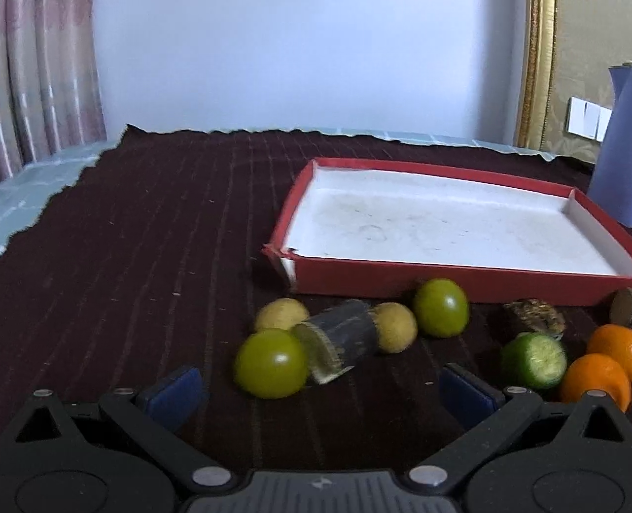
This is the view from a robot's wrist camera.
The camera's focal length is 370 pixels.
I'm wondering how far pixel 27,221 is from the white floor at 456,226. Reply in plain English.
Best guess: 48.3 cm.
Which of these is closer to the viewer: pixel 575,40 or the white floor at 456,226? Reply in plain English.
The white floor at 456,226 is closest.
So is pixel 152,16 further from the camera than 200 cm, would you say? Yes or no?
No
Give the depth of pixel 401,23 relative to the camera. Reply in plain English.
Approximately 74.4 cm.
From the camera, how far is pixel 27,221? Reply in plain English.
About 34.9 cm from the camera.
Tell me how far into the scene pixel 437,404 sits, measured from the camera. Reply in plain English.
I'd estimate 16.1 cm.
